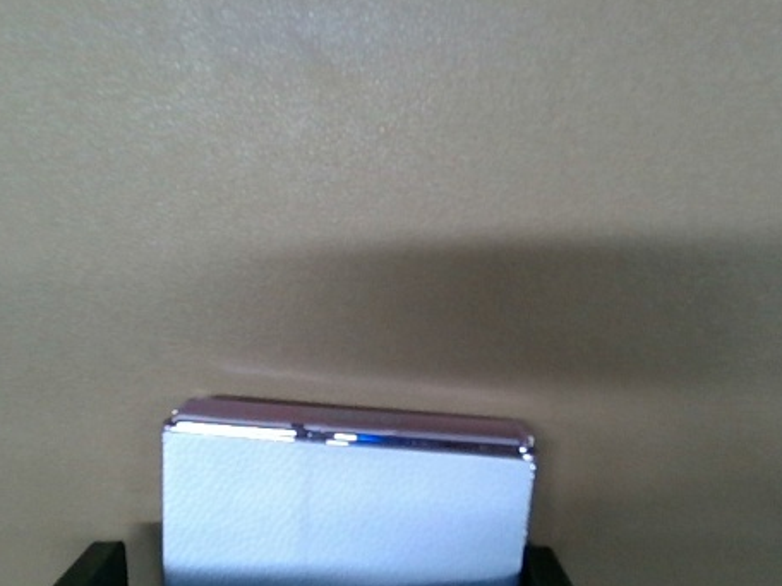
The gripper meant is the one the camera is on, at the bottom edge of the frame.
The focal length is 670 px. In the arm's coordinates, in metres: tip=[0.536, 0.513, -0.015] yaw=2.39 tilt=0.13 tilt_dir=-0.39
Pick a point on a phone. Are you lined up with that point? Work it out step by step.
Phone: pixel (347, 574)
Spot straight below the gripper: (329, 562)
Gap right in the image ~ 0.010 m
Gap up in the image ~ 0.015 m
Image right, in the arm's axes = (cos(yaw), sin(yaw)) = (cos(2.39), sin(2.39)) = (-0.731, 0.683)
Image up, in the arm's axes = (-sin(yaw), cos(yaw)) = (-0.683, -0.731)
Move = gap right * image right + gap up * image up = 0.010 * (-0.731, 0.683) + 0.015 * (-0.683, -0.731) = (-0.018, -0.004) m
Target = tip + move = (0.536, 0.513) + (-0.018, -0.004) = (0.518, 0.509) m
Length of the move = sqrt((-0.018)**2 + (-0.004)**2) = 0.018 m
Lined up (within 0.02 m)? 0.018 < 0.02, so yes
